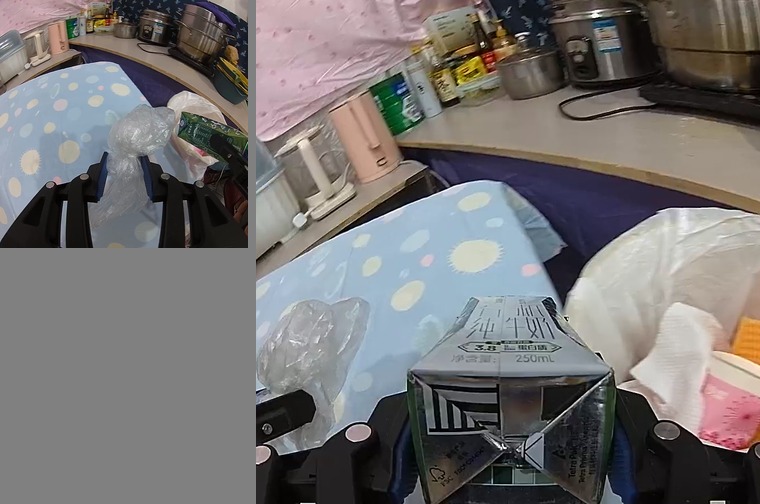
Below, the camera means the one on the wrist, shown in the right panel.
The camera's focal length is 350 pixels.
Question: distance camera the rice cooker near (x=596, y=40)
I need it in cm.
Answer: 64.6 centimetres

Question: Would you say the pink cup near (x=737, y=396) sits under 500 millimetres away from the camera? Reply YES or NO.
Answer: YES

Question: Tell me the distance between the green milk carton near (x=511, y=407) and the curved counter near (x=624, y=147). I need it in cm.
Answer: 45.9 centimetres

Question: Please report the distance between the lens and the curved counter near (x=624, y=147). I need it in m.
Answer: 0.461 metres

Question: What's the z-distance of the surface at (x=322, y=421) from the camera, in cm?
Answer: 17.0 centimetres

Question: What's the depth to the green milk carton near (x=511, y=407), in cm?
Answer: 7.4 centimetres

